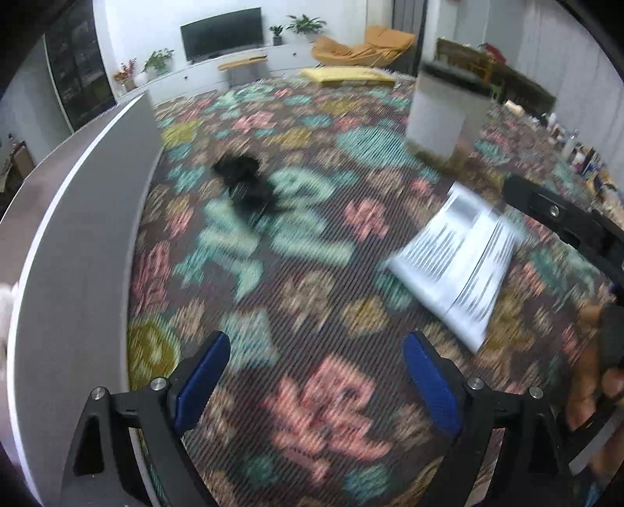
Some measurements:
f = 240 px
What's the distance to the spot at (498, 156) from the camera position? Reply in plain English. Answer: It's 27.0 cm away.
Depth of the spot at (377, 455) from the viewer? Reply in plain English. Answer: Roughly 10.3 cm.
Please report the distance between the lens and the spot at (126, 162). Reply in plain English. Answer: Around 16.8 cm.
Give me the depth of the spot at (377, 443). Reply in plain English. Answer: Looks like 10.7 cm.
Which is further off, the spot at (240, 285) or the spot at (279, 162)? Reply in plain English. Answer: The spot at (279, 162) is more distant.
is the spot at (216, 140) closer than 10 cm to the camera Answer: no
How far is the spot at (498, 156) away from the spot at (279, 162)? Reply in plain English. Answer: roughly 33.9 cm
